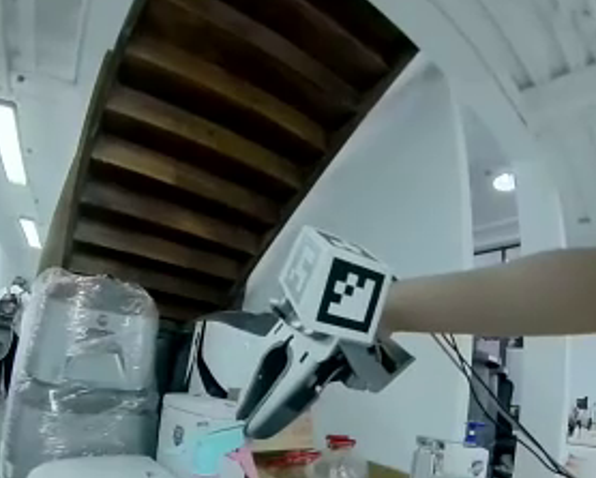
> Of pixel (x=380, y=123) and pixel (x=356, y=421), which one is farther from the camera? Reply in plain English.
It would be pixel (x=380, y=123).
> How far is pixel (x=524, y=200) from where the picture was taken? Reply in plain English.
1.91 meters, roughly.
> pixel (x=121, y=352) vs pixel (x=277, y=43), which is further away
Reply in plain English.
Farther: pixel (x=277, y=43)
